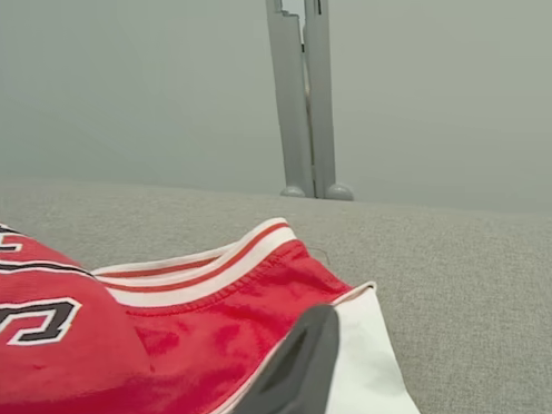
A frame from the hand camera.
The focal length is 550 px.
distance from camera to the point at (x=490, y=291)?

320 millimeters, roughly.

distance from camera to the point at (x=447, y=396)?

244 millimeters, roughly.

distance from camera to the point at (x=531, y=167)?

715 millimeters, roughly.

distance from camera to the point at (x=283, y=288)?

292 millimeters, roughly.

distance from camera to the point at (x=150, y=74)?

829 millimeters, roughly.

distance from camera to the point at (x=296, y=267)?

289 millimeters, roughly.

